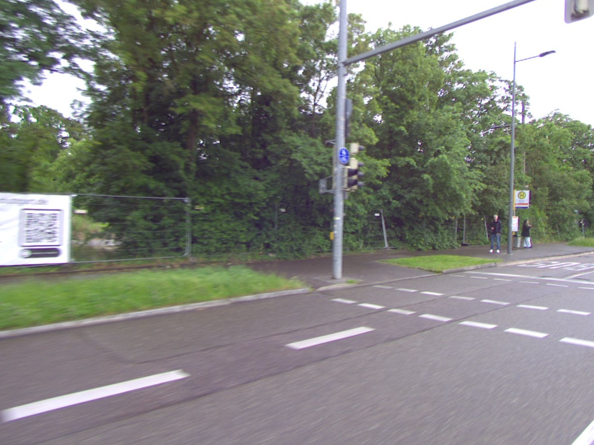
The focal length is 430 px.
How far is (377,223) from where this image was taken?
20.7 metres

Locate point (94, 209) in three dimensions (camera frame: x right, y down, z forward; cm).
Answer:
(-677, -43, 1401)

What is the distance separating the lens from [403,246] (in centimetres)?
2151

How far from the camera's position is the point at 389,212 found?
2076 cm

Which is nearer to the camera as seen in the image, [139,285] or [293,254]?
[139,285]

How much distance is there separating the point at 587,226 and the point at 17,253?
157 feet

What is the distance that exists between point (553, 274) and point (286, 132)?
33.1ft

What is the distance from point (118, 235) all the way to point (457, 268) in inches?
445

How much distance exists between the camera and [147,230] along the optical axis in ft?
43.2

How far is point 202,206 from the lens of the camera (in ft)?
45.4

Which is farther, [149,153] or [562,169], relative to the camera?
[562,169]

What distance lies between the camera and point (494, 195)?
2641 centimetres

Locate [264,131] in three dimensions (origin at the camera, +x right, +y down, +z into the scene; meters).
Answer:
(-1.26, -3.34, 16.15)

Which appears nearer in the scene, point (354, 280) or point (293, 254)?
point (354, 280)

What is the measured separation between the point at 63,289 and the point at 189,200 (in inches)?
251

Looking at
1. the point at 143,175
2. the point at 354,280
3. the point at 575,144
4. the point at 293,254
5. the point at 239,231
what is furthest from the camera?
the point at 575,144

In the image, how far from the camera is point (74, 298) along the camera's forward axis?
7117 millimetres

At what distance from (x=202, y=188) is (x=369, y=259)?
6.59 metres

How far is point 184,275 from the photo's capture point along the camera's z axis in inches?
344

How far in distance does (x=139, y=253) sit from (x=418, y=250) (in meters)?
13.4

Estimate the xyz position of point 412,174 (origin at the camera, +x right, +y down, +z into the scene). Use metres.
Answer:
(6.20, -2.49, 23.08)

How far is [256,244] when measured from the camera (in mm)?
15277

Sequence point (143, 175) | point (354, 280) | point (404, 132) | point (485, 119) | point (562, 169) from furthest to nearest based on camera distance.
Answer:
point (562, 169) > point (485, 119) > point (404, 132) > point (143, 175) > point (354, 280)
